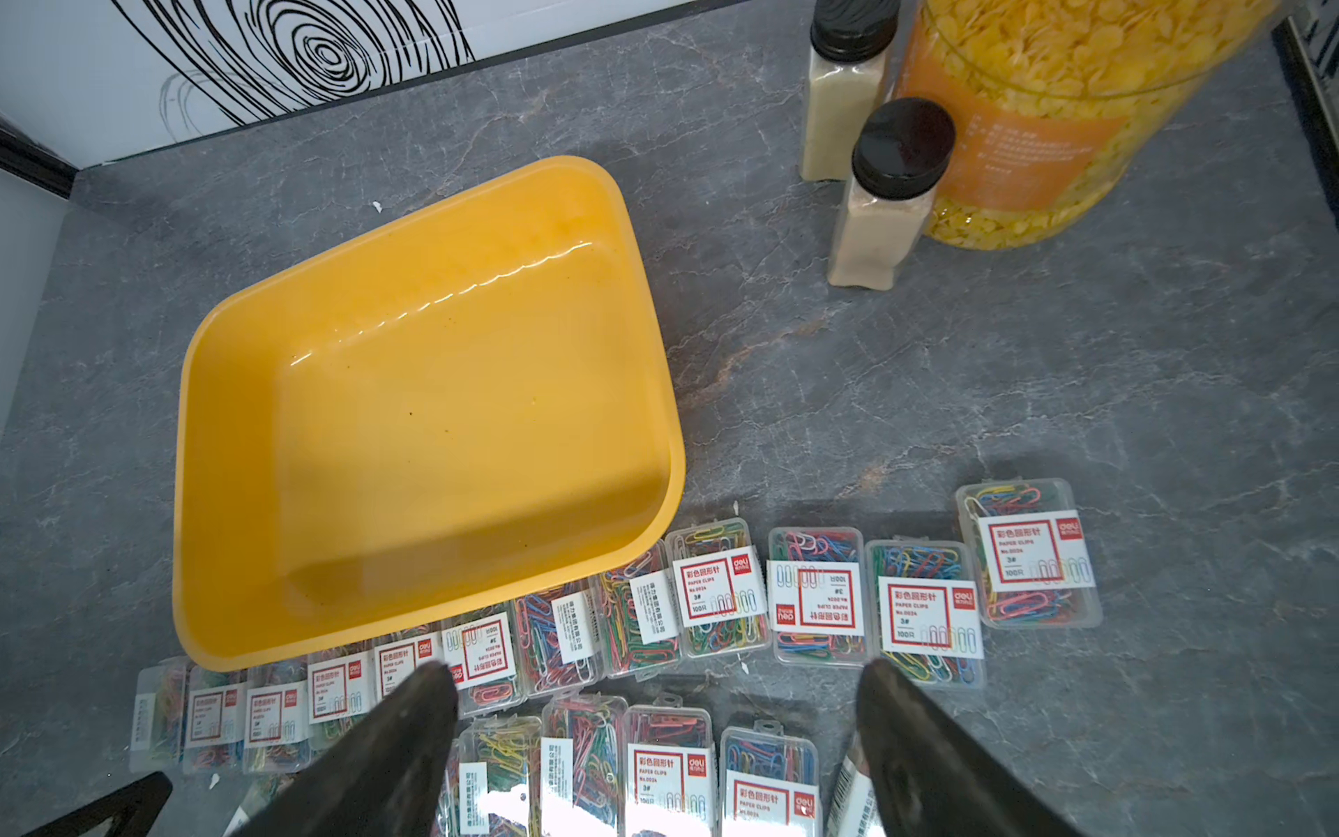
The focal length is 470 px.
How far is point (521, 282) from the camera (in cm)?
37.1
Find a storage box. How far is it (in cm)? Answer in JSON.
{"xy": [429, 405], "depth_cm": 36.9}
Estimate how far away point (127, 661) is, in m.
0.397
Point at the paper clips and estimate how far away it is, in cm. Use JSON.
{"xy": [819, 593], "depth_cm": 26.0}
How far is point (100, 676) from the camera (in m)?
0.400
